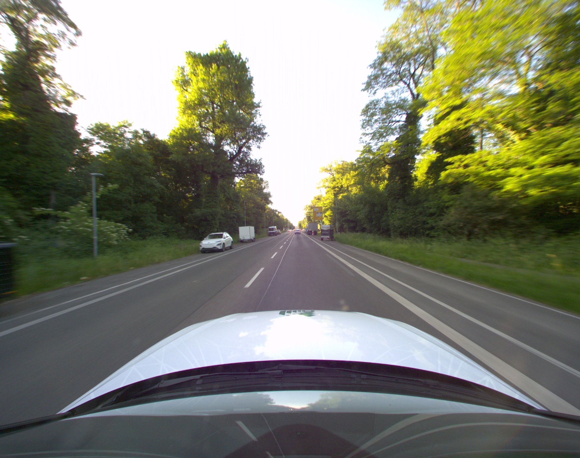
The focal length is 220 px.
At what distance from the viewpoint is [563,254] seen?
766 centimetres

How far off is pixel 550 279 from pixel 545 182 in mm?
6483

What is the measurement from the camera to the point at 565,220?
13.9 metres

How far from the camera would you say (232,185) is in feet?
148

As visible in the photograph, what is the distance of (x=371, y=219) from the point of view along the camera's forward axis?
2827 cm

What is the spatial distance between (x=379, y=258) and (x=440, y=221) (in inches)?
308

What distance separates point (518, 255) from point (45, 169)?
104 feet

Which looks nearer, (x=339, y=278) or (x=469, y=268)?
(x=339, y=278)

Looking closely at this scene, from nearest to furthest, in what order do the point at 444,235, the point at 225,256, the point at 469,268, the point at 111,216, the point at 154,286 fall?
1. the point at 154,286
2. the point at 469,268
3. the point at 225,256
4. the point at 444,235
5. the point at 111,216

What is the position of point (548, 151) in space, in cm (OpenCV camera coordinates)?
(1077, -317, 919)

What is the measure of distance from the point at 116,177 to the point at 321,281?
2366 centimetres

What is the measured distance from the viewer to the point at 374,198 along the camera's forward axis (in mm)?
26000

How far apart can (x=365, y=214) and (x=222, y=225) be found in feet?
83.5

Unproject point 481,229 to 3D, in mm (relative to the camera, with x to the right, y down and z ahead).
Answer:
(10942, 108, 12648)

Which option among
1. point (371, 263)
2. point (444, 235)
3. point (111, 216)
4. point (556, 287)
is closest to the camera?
point (556, 287)

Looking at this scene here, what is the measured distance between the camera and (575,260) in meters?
7.35

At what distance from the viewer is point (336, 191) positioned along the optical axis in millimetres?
57746

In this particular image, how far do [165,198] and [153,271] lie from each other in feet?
80.4

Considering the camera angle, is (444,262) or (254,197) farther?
(254,197)

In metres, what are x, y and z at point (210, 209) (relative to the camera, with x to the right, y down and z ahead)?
(-11.68, -2.46, 30.36)

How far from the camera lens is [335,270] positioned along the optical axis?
7970mm

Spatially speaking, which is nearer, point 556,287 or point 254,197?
point 556,287

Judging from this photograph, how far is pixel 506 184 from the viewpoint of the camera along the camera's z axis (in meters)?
11.0
